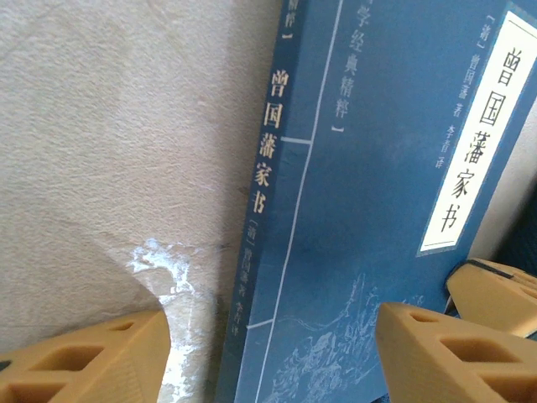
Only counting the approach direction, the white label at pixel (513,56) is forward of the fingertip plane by 2 inches.
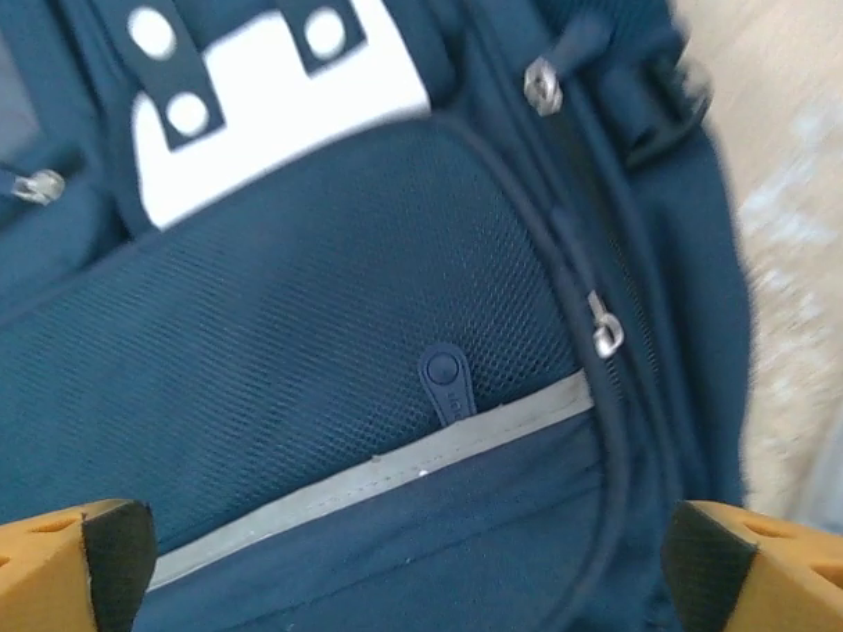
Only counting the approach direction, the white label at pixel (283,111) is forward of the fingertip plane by 5 inches.
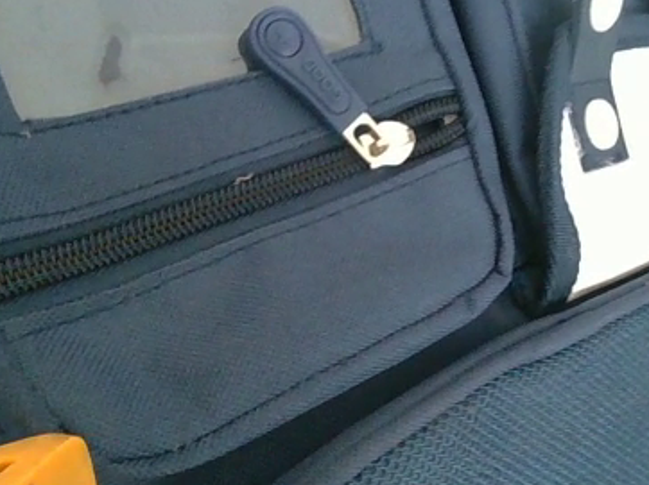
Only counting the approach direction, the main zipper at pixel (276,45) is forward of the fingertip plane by 3 inches.
